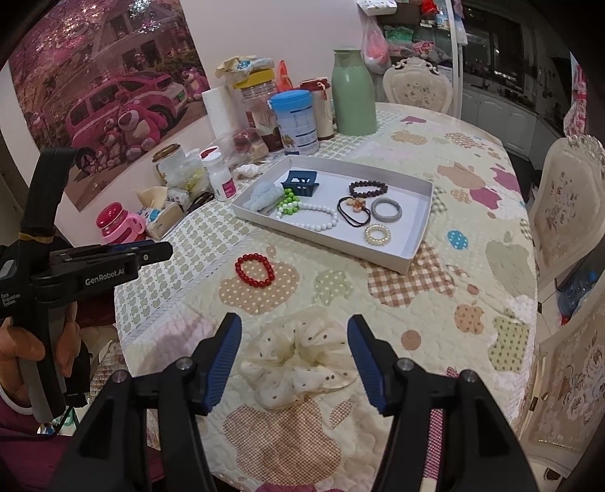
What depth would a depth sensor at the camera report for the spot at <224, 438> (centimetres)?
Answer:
20.0 cm
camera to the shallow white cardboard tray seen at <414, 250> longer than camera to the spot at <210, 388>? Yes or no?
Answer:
Yes
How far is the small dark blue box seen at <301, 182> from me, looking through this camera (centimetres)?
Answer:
43.3 cm
